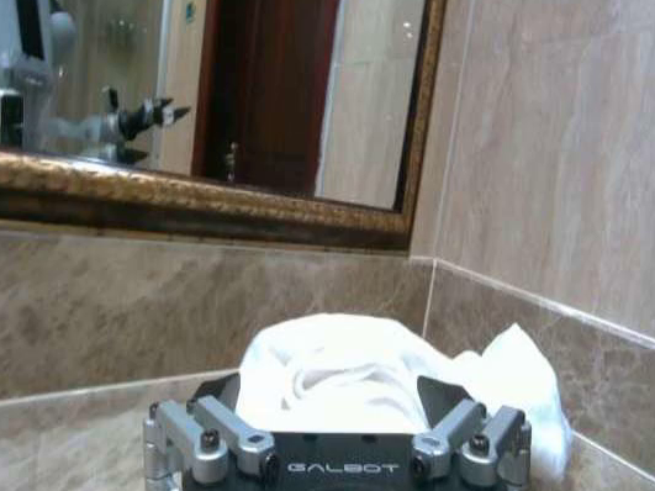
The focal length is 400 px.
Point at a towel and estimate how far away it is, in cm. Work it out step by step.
Pixel: (391, 374)
Endpoints: (245, 350), (562, 407)
Apparent size = √((562 − 245)² + (407 − 350)²) = 322 px
Actual size ≈ 33.1 cm
Distance = focal length × actual size / apparent size = 400 × 33.1 / 322 = 41.1 cm
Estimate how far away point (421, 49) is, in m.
0.61
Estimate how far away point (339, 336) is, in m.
0.40
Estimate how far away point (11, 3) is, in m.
0.84
